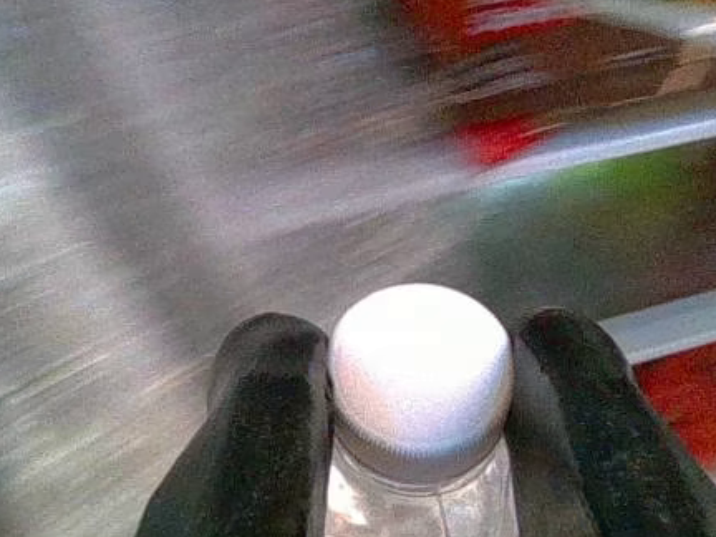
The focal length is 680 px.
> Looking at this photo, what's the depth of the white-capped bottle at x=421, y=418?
Approximately 8.6 centimeters.
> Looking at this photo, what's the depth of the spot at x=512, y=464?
Approximately 9.2 centimeters.
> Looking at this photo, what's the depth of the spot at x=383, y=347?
Approximately 9.1 centimeters.
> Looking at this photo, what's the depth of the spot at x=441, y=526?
Approximately 10.2 centimeters.
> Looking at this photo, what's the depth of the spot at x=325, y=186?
Approximately 23.6 centimeters.
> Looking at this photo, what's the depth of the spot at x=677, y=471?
Approximately 6.2 centimeters.
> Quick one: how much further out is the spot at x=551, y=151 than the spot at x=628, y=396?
Approximately 17.0 centimeters.
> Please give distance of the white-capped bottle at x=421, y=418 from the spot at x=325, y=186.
Approximately 15.8 centimeters.
